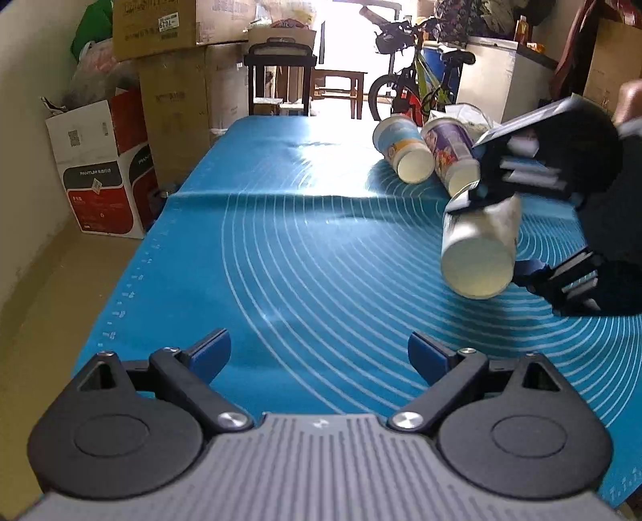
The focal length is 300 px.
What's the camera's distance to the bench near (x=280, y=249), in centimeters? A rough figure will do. 24
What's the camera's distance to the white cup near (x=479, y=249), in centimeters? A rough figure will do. 17
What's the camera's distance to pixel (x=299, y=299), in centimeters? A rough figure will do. 20
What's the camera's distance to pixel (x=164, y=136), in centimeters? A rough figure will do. 74
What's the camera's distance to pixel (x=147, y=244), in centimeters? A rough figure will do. 24
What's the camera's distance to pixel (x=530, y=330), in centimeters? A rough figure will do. 19
